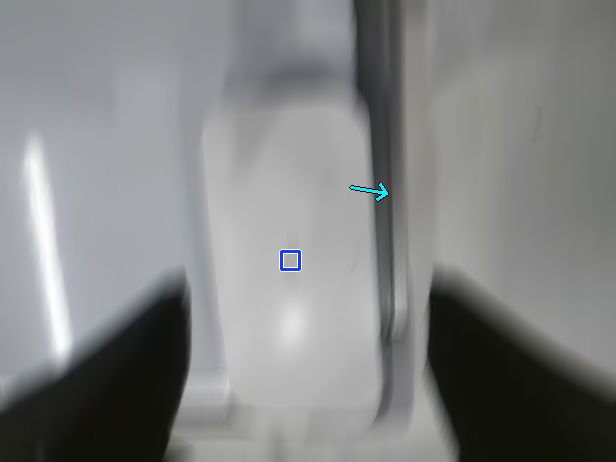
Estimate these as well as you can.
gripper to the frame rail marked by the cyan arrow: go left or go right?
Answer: right
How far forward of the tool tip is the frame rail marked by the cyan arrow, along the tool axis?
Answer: 3.5 inches
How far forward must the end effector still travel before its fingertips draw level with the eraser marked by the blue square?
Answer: 2.1 inches
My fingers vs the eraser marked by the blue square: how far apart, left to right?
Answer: left 0.2 inches
